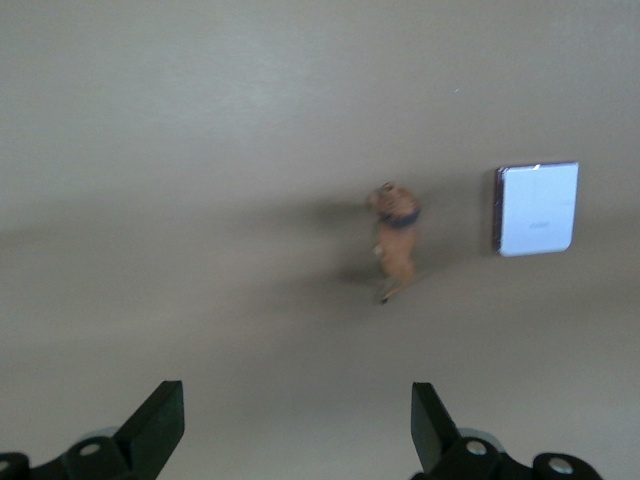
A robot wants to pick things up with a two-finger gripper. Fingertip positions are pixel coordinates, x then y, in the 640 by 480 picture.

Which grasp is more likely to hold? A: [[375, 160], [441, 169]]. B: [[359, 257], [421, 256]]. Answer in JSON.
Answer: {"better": "B", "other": "misses"}

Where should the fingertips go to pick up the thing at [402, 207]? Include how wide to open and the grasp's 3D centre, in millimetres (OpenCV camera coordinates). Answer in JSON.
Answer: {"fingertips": [[358, 215], [423, 220]], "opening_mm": 58, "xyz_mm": [59, -23, 337]}

